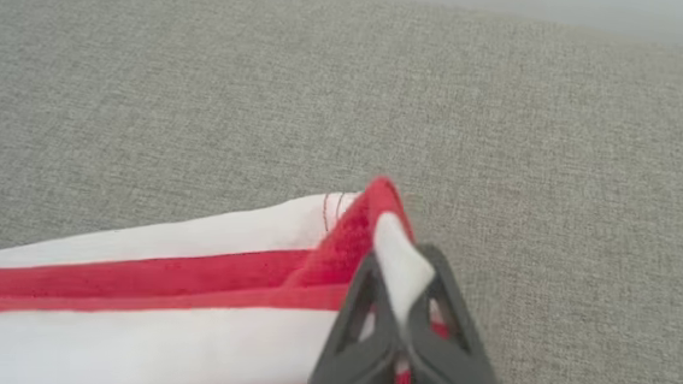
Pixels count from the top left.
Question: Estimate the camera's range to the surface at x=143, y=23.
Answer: 30.3 cm

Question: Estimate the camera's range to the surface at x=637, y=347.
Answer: 17.9 cm

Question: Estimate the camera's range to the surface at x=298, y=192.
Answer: 22.7 cm

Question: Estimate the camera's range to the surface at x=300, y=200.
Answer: 21.9 cm

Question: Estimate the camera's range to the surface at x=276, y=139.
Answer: 24.7 cm

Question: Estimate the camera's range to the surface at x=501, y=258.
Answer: 20.3 cm

